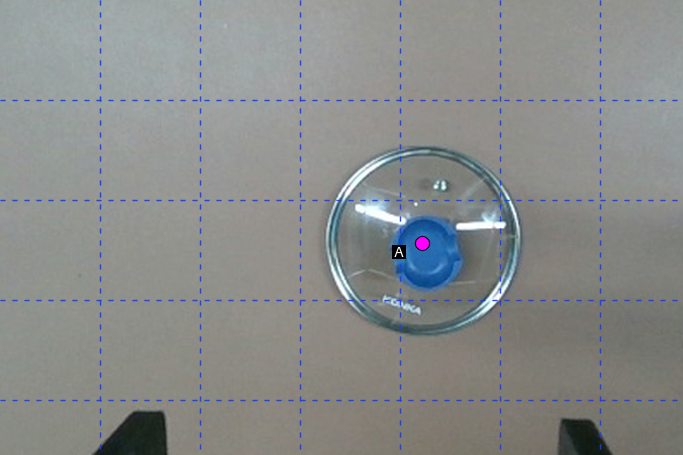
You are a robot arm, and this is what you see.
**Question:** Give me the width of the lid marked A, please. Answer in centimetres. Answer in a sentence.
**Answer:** The lid marked A measures 17.4 cm across.

